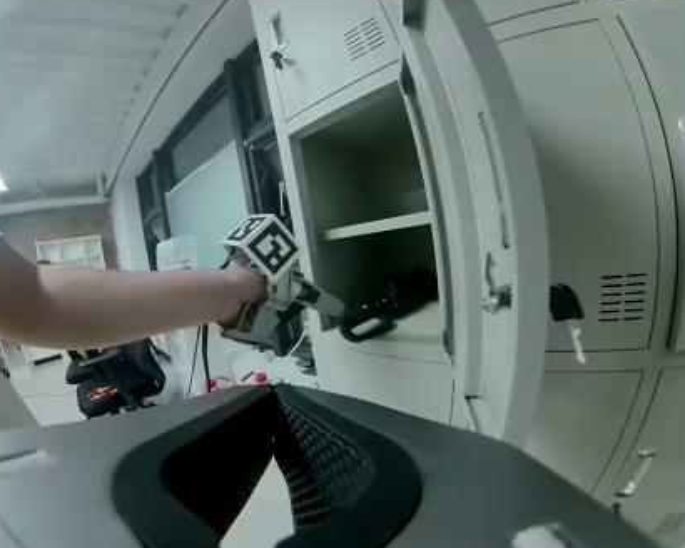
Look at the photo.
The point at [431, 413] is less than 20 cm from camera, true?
No.
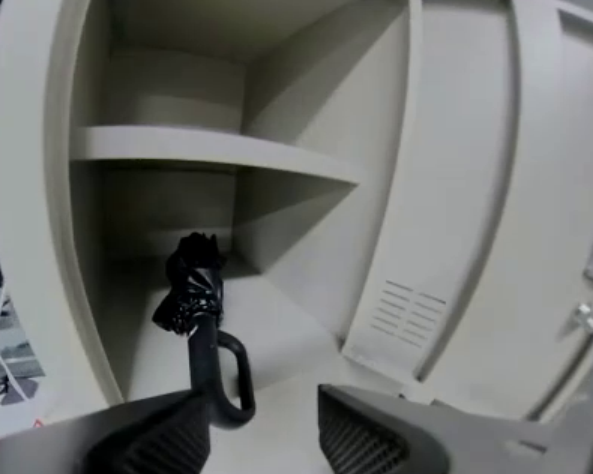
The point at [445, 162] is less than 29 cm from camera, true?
Yes.
